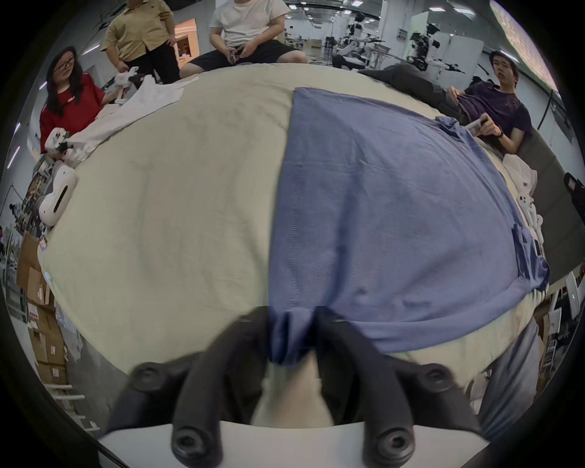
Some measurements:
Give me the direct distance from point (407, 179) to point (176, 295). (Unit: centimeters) 27 cm
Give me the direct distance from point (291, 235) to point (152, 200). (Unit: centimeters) 17 cm
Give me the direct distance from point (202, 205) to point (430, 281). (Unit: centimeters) 24 cm
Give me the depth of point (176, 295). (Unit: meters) 0.11 m
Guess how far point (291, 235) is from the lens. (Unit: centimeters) 14 cm
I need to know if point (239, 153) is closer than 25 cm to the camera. yep
